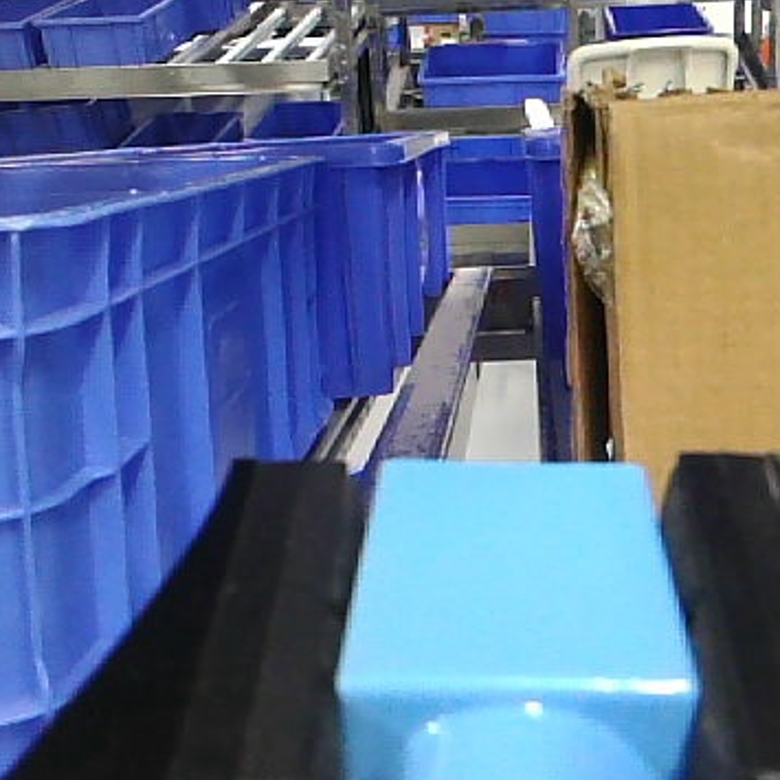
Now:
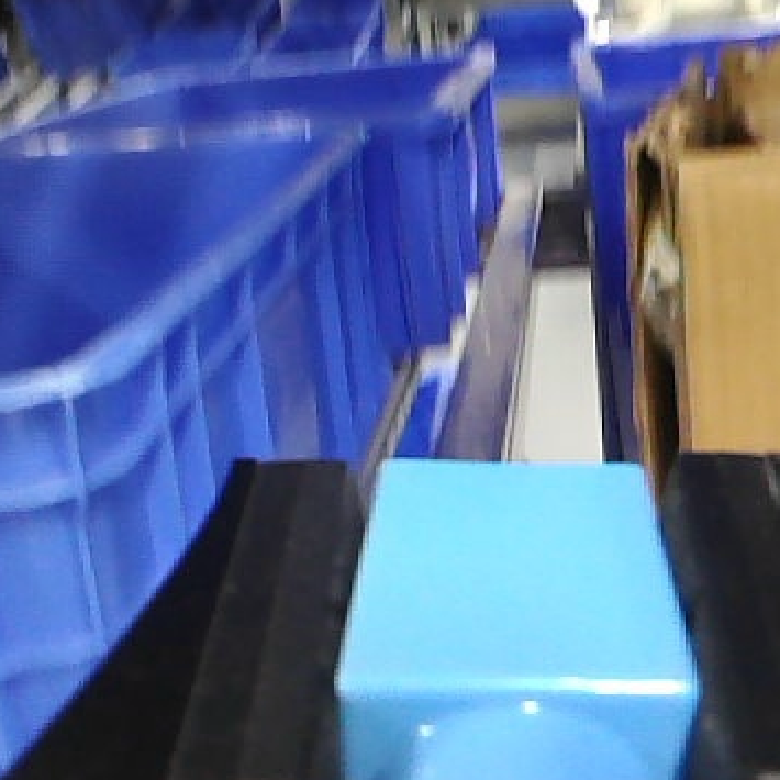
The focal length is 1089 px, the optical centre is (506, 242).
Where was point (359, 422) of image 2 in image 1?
[297, 447]
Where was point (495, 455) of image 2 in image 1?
[432, 454]
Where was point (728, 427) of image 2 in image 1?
[655, 371]
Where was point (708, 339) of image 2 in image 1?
[636, 276]
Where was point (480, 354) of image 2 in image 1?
[422, 382]
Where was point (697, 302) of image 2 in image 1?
[626, 239]
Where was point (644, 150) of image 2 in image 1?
[578, 105]
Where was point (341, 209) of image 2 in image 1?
[291, 216]
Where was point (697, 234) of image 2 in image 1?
[627, 171]
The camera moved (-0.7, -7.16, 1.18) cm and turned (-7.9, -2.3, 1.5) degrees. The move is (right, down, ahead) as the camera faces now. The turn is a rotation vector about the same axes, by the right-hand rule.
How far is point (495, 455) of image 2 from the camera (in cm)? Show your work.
Same point in image 1: (432, 454)
Lens distortion: small
Corrected for the turn = (432, 454) rotated by (7.9, 2.3, -1.5) degrees = (480, 302)
Disparity in y = 302 − 455 = -153 px
Pixels from centre = 302 − 242 = 60 px
Depth = (focal length × move down − pixels from centre × move ahead) ÷ disparity = (1089 × (-7.16) − 60 × 1.18) ÷ (-153) = (-7797.24 − 70.8) ÷ (-153) = -7868.04 ÷ (-153) = 51.4 cm
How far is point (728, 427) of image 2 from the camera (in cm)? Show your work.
Same point in image 1: (655, 371)
Lens distortion: small
Corrected for the turn = (655, 371) rotated by (7.9, 2.3, -1.5) degrees = (700, 216)
Disparity in y = 216 − 427 = -211 px
Pixels from centre = 216 − 242 = -26 px
Depth = (focal length × move down − pixels from centre × move ahead) ÷ disparity = (1089 × (-7.16) − (-26) × 1.18) ÷ (-211) = (-7797.24 − (-30.68)) ÷ (-211) = -7766.56 ÷ (-211) = 36.8 cm
